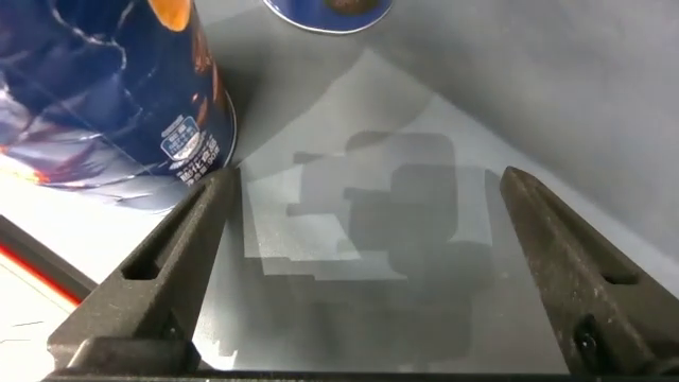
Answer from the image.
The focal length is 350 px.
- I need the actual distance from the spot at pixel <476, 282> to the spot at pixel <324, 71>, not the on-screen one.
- approx 4.3 in
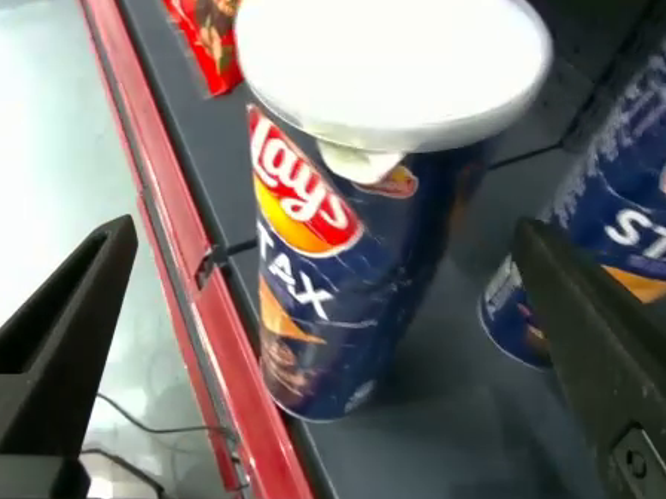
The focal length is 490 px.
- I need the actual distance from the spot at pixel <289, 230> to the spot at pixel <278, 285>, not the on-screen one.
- approx 1.4 in
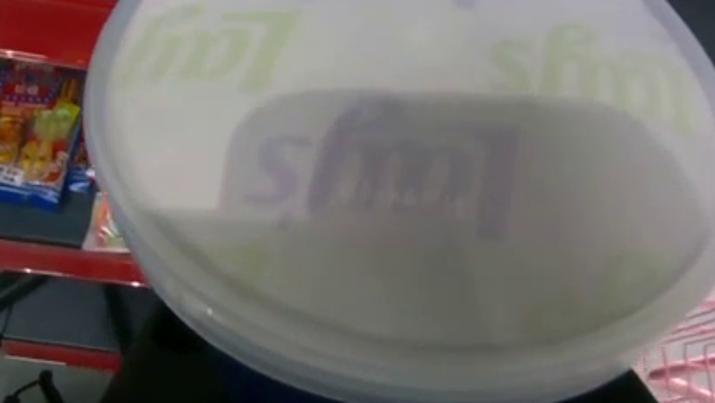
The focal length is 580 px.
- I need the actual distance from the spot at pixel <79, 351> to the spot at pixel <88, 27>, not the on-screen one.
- approx 33.2 in
